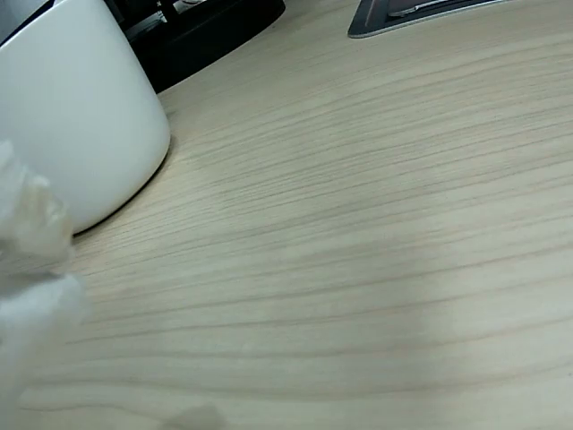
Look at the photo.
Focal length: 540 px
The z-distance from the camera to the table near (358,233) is 118 millimeters.
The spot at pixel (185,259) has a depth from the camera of 145 millimeters.
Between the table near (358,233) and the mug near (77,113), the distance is 112 millimeters.
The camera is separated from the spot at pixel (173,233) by 161 millimeters.
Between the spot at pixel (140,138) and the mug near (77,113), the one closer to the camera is the mug near (77,113).
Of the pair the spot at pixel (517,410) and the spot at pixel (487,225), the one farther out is the spot at pixel (487,225).
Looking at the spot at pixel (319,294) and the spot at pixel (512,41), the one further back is the spot at pixel (512,41).
